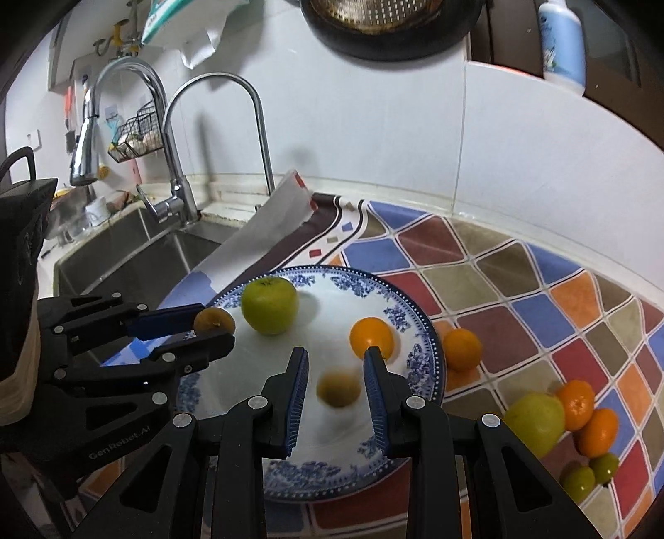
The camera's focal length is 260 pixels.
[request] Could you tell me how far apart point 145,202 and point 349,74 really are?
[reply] 0.444 meters
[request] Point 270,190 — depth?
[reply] 0.318 meters
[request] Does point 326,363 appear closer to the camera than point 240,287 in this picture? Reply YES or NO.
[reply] YES
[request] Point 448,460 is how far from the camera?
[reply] 0.052 meters
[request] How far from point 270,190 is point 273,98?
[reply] 0.174 meters
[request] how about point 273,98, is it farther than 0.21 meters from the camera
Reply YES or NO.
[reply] YES
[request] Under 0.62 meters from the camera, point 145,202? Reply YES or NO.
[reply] YES
